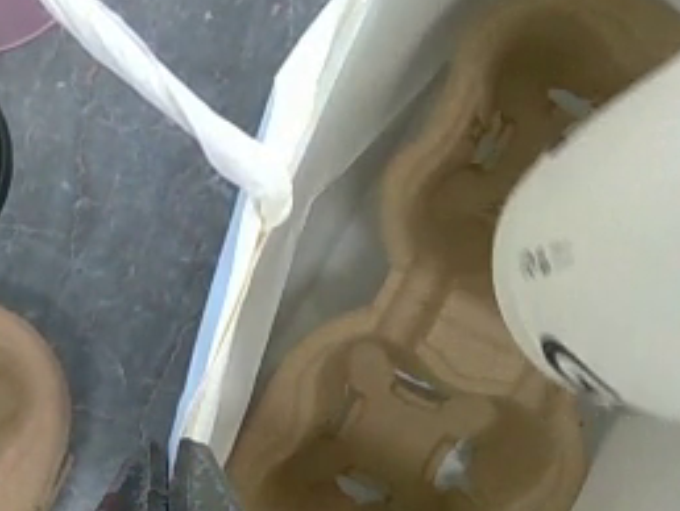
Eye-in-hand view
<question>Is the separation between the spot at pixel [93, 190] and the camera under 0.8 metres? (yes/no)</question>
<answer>yes</answer>
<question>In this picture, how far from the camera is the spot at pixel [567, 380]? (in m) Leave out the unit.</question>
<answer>0.234</answer>
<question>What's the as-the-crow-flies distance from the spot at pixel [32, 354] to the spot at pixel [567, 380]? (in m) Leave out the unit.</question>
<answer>0.176</answer>
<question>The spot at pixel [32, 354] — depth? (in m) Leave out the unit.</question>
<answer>0.327</answer>
